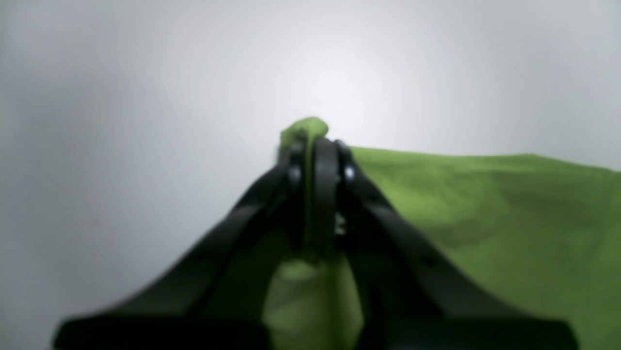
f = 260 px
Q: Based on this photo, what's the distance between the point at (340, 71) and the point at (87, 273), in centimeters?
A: ~17 centimeters
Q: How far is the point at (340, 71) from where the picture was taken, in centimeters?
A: ~15 centimeters
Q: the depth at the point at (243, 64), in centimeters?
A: ~15 centimeters
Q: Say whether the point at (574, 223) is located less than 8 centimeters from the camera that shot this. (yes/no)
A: no
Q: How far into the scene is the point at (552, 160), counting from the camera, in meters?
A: ~0.14 meters
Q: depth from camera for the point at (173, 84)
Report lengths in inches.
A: ~6 inches
